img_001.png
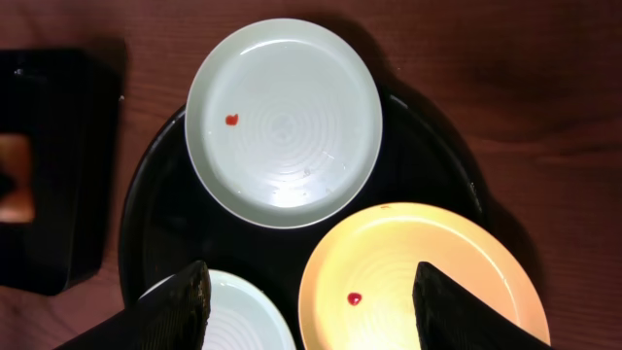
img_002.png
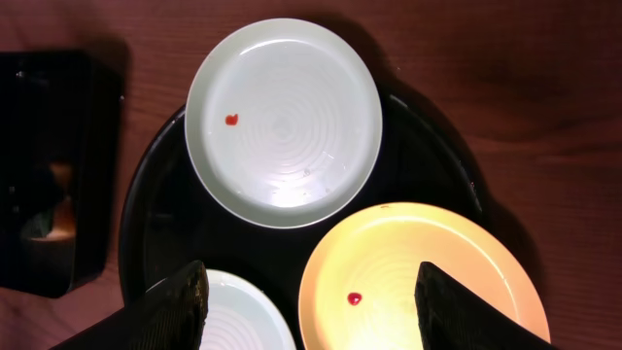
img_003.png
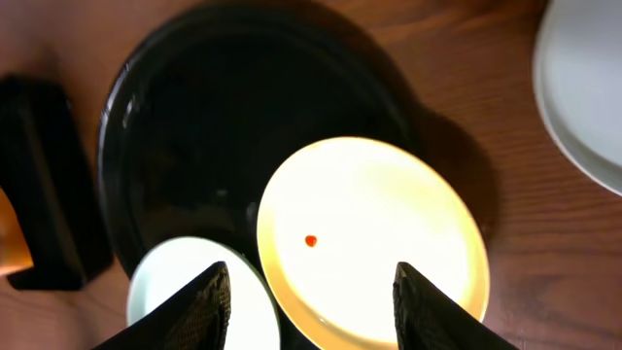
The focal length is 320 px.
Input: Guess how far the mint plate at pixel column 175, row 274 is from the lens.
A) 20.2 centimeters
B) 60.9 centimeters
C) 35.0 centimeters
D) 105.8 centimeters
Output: C) 35.0 centimeters
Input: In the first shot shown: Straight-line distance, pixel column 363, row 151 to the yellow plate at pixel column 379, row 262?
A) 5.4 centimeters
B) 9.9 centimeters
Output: B) 9.9 centimeters
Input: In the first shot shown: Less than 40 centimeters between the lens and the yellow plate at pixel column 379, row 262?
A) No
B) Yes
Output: B) Yes
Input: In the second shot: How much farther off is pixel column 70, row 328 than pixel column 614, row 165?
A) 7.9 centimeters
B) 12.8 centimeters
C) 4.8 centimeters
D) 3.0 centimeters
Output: B) 12.8 centimeters
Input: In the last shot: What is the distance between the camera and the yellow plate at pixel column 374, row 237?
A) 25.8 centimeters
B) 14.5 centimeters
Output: A) 25.8 centimeters
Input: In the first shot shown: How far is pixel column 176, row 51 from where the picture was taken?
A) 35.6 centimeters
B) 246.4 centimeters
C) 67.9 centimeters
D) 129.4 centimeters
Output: A) 35.6 centimeters
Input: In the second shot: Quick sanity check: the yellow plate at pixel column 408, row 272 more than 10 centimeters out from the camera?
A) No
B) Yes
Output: B) Yes
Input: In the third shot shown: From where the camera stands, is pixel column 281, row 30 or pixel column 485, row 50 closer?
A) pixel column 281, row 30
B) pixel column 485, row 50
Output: B) pixel column 485, row 50
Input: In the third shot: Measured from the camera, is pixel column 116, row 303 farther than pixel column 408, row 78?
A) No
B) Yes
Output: B) Yes
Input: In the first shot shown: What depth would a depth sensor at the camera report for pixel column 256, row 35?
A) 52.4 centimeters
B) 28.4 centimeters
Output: B) 28.4 centimeters
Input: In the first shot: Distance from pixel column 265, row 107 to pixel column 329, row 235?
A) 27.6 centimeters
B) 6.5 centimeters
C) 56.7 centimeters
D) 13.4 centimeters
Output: D) 13.4 centimeters
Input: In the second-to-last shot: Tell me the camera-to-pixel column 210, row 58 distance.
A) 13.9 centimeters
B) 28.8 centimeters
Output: B) 28.8 centimeters
